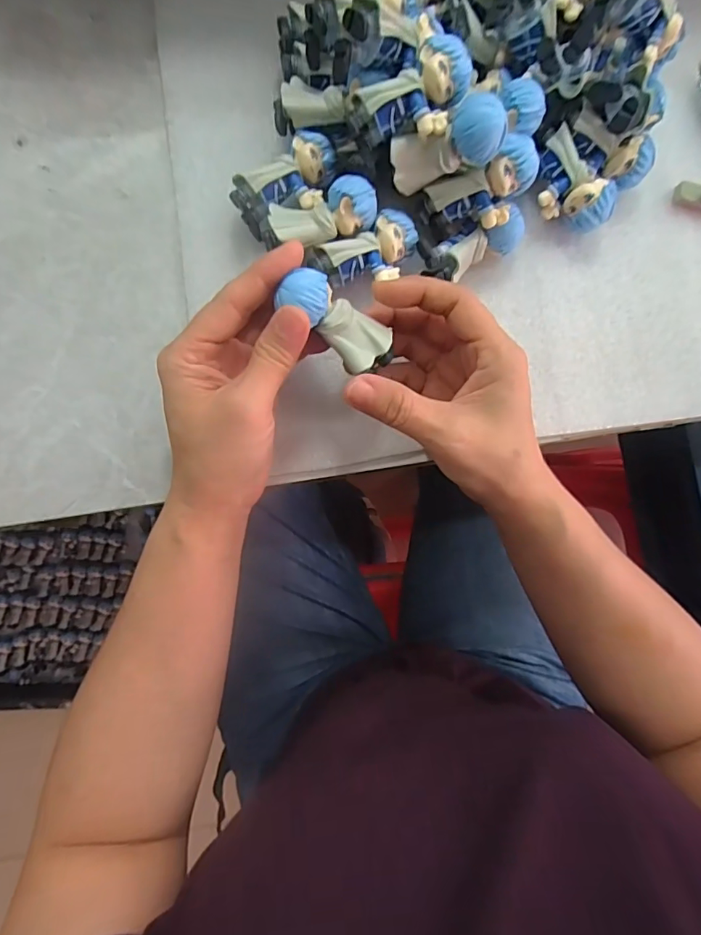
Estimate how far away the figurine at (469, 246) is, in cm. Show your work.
Endpoints: (423, 274), (524, 218)
Physical span ≈ 6.5 cm
Span in the image = √((524 - 423)² + (274 - 218)²) = 115 px
Focal length ≈ 490 px
Distance from the camera = focal length × physical span / span in the image = 490 × 6.5 / 115 = 27.7 cm
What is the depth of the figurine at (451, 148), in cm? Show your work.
Endpoints: (393, 181), (506, 111)
Physical span ≈ 6.5 cm
Span in the image = √((506 - 393)² + (181 - 111)²) = 133 px
Distance from the camera = focal length × physical span / span in the image = 490 × 6.5 / 133 = 23.9 cm
